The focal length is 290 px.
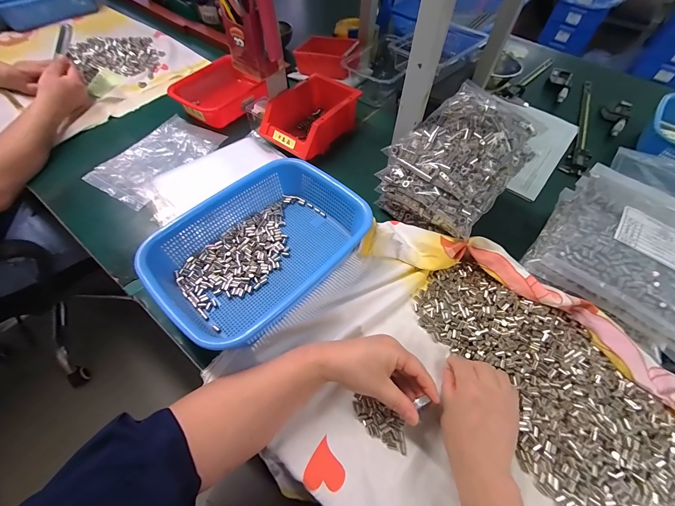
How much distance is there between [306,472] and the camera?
30.9 centimetres

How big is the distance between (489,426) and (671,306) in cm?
25.6

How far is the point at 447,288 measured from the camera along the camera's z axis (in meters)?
0.428

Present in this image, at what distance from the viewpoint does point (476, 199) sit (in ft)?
1.315

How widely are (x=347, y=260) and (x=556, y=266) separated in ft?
0.915

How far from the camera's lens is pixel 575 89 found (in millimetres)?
746

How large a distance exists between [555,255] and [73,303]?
4.880 feet

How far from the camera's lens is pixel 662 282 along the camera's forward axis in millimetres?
335

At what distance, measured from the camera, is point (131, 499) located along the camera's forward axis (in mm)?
215

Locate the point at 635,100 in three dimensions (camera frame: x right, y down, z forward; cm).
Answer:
(72.0, -37.0, 69.5)

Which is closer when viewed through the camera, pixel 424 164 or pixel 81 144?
pixel 424 164

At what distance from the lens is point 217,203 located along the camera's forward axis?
427mm

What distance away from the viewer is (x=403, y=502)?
0.299 meters

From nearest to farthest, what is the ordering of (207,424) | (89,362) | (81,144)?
1. (207,424)
2. (81,144)
3. (89,362)

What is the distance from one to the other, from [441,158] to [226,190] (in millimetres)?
315

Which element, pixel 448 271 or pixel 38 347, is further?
pixel 38 347

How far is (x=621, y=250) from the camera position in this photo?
0.352 meters

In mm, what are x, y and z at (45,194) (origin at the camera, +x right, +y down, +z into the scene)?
(-575, -115, 564)

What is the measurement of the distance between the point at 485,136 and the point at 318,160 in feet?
0.985

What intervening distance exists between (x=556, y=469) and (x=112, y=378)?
1.293 metres

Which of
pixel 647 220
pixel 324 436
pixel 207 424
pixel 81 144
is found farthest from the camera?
pixel 81 144

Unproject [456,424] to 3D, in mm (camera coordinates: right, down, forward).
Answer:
(122, 177, 295)
